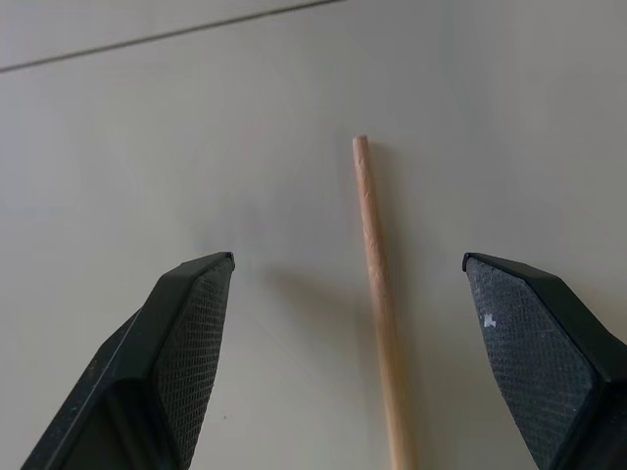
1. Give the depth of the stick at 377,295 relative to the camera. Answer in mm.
113 mm
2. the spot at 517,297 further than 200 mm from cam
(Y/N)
N
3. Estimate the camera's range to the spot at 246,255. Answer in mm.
116 mm
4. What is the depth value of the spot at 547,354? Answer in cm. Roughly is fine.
7 cm
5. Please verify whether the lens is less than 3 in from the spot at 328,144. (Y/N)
N
